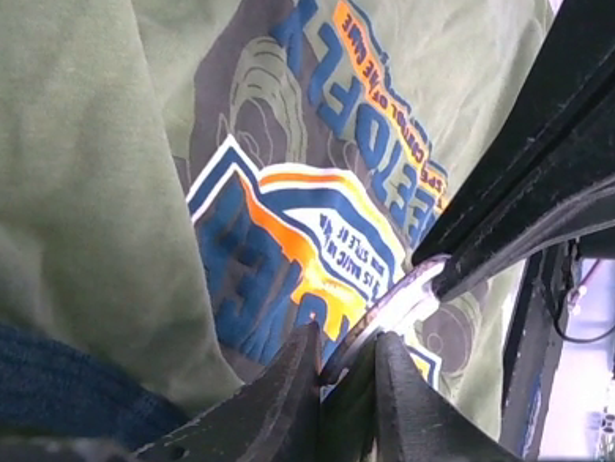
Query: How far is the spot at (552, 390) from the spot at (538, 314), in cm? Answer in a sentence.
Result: Between the spot at (552, 390) and the spot at (538, 314), the distance is 11.1 cm.
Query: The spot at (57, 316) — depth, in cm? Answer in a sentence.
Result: From the lens, the spot at (57, 316) is about 12.7 cm away.
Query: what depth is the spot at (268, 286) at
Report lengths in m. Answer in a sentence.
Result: The camera sees the spot at (268, 286) at a depth of 0.194 m.
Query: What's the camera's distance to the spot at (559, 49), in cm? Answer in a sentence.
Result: The range from the camera to the spot at (559, 49) is 11.0 cm.
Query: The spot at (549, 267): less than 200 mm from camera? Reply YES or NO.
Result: NO
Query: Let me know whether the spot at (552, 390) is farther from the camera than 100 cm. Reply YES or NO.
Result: NO
